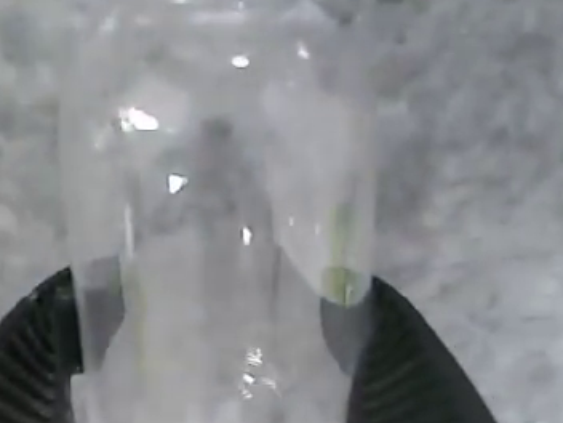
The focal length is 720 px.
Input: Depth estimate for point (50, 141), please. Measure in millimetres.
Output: It's roughly 121 mm from the lens.
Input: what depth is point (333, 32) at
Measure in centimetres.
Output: 11.5 cm from the camera.
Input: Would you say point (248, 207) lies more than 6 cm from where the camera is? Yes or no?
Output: Yes.
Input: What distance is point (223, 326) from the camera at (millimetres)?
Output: Maybe 132 mm.
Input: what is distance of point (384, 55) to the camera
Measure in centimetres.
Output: About 12.0 cm.
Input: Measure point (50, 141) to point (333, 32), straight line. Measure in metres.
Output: They're about 0.051 m apart.
